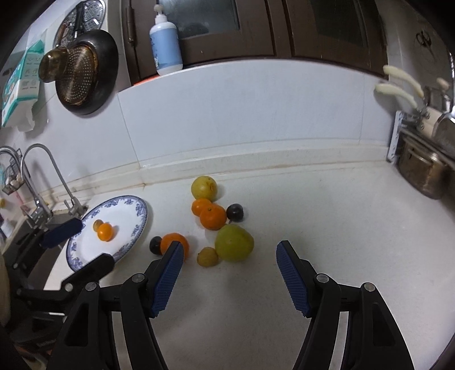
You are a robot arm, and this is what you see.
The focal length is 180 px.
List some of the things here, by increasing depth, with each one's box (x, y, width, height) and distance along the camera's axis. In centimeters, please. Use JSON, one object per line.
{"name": "green round fruit", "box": [214, 224, 40, 38], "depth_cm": 19.4}
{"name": "green round fruit", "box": [197, 247, 22, 20], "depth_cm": 20.6}
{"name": "small orange fruit", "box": [160, 233, 29, 26], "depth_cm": 21.5}
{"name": "dark purple fruit", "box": [149, 236, 13, 20], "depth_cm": 23.1}
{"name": "small orange fruit", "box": [200, 204, 27, 27], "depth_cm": 25.2}
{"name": "small orange fruit", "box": [97, 223, 17, 19], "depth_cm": 25.7}
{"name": "dark purple fruit", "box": [226, 204, 18, 18], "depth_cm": 26.3}
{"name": "small orange fruit", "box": [191, 198, 21, 19], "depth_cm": 28.3}
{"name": "green round fruit", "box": [191, 176, 27, 26], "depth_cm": 29.9}
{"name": "blue and white plate", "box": [67, 195, 81, 77], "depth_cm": 31.9}

